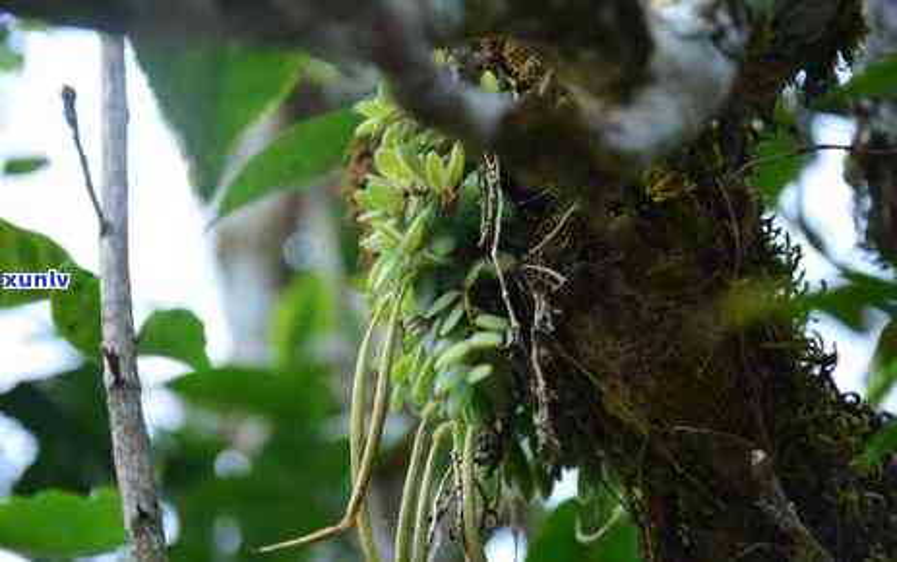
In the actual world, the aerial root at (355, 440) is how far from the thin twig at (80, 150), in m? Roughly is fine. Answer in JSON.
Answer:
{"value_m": 0.19}
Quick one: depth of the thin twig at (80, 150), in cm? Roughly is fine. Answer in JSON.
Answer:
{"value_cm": 102}
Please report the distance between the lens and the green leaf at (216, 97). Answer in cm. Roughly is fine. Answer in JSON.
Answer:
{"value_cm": 92}
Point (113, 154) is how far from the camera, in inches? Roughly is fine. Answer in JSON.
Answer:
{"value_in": 42}
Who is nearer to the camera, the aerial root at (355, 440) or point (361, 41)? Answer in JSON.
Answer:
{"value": "point (361, 41)"}
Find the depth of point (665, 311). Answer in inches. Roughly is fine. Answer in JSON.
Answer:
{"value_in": 40}
